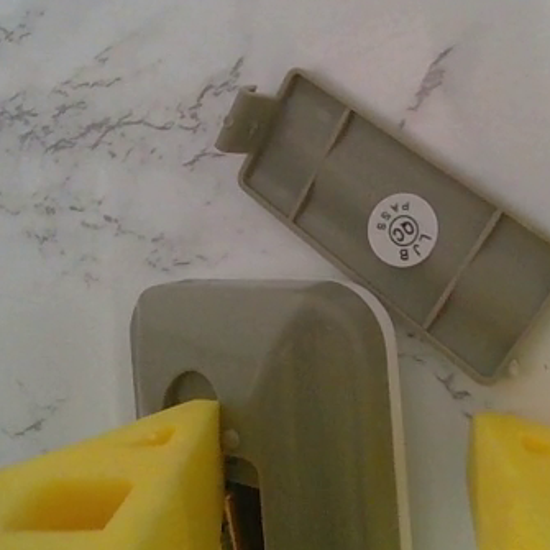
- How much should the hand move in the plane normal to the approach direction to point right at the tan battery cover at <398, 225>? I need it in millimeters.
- right: 7 mm, up: 25 mm
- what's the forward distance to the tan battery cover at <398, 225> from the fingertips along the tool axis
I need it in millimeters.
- 19 mm
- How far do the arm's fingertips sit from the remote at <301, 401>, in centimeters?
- 1.1 cm
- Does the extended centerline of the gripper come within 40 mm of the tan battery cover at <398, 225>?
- yes
